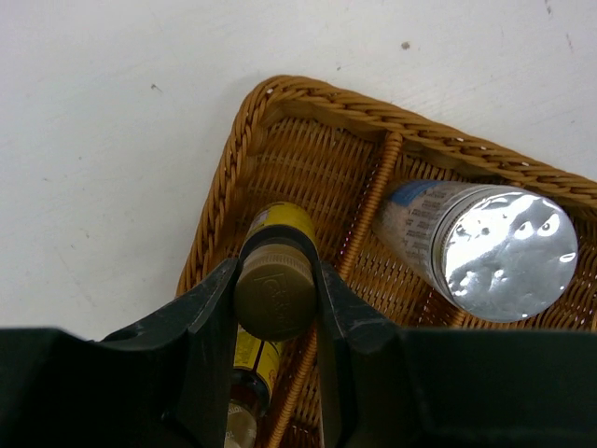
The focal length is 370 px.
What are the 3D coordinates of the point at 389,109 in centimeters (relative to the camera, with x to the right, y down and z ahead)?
(6.3, -7.6, 23.7)

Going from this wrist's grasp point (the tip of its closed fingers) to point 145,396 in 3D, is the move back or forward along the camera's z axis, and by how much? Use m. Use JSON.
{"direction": "back", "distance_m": 0.093}

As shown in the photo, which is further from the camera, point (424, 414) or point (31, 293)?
point (31, 293)

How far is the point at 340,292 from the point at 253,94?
17.5cm

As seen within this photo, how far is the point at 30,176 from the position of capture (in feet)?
1.041

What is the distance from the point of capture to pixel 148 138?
30.9 cm

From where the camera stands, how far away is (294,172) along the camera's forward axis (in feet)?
0.976

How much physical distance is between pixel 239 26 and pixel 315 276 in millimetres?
250

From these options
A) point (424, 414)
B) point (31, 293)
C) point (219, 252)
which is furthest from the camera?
point (31, 293)

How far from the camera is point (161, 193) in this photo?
1.030ft

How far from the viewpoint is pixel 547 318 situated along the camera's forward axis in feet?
0.957

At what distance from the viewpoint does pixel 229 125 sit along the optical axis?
304mm

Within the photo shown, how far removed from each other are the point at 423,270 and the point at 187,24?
0.266 metres

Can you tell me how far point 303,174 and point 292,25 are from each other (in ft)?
0.392

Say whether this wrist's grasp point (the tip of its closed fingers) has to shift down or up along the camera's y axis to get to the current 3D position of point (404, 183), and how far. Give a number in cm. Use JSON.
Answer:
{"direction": "up", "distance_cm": 4.7}

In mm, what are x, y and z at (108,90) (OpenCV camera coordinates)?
(-154, -115, 305)

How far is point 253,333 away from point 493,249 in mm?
104

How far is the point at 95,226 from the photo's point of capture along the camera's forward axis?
1.050ft

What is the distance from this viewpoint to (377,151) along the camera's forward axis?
0.279m

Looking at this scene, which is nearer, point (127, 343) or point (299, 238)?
point (127, 343)

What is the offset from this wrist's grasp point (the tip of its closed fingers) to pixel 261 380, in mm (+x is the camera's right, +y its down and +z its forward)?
(-12, 73, 64)

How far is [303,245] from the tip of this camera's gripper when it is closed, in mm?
15

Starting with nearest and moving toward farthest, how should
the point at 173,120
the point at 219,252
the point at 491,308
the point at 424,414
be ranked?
the point at 424,414
the point at 491,308
the point at 219,252
the point at 173,120

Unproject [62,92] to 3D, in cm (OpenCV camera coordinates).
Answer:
(-19.4, -11.4, 30.7)

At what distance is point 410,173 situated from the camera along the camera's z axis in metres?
0.294
